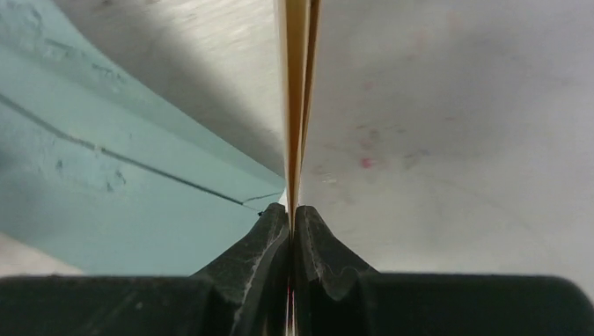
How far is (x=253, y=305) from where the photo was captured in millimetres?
66

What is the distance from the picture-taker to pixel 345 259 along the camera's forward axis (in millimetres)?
90

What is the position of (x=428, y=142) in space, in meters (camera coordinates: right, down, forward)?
(0.059, -0.011, 0.172)

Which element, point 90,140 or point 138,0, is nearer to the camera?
point 138,0

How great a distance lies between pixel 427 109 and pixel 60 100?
17.1 cm

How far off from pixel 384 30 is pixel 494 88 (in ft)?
0.173

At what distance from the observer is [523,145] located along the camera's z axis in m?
0.167

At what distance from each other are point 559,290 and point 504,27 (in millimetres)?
146

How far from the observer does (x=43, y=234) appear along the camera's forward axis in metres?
0.218

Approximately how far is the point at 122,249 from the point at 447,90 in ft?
0.620

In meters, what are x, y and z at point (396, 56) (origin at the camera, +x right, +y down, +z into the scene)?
(0.041, -0.046, 0.158)

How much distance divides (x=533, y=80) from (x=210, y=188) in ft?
0.502

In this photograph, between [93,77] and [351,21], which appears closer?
[351,21]

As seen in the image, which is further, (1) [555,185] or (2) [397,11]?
(1) [555,185]

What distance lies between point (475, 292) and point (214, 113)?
158 mm

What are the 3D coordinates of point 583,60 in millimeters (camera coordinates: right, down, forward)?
(115, -43, 150)

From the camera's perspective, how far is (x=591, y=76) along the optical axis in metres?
0.152

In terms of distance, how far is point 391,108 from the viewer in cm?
16.7

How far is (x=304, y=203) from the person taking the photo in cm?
19.2

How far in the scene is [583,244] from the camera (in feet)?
0.605

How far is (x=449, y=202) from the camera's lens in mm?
183
